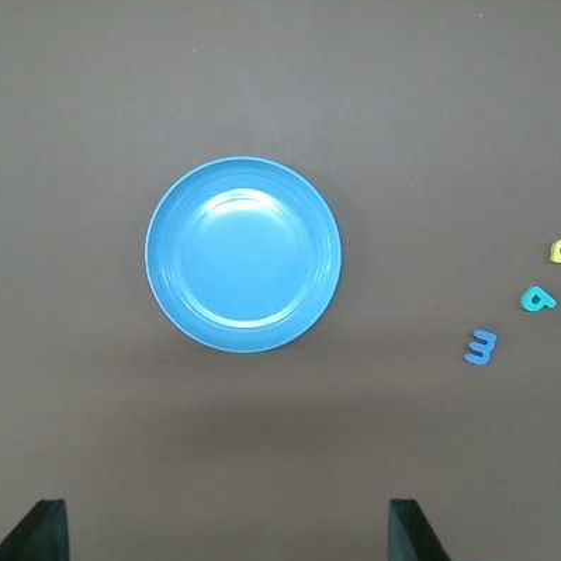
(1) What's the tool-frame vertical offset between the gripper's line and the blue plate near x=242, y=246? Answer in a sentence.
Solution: In end-effector coordinates, the vertical delta from the gripper's pointing axis to the blue plate near x=242, y=246 is 8.8 cm up.
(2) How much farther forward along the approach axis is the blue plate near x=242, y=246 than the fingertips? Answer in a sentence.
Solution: The forward offset of the blue plate near x=242, y=246 from the gripper's fingertips along the approach axis is 41.1 cm.
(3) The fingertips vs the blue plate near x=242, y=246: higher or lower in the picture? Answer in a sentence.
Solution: The fingertips are lower in the picture.
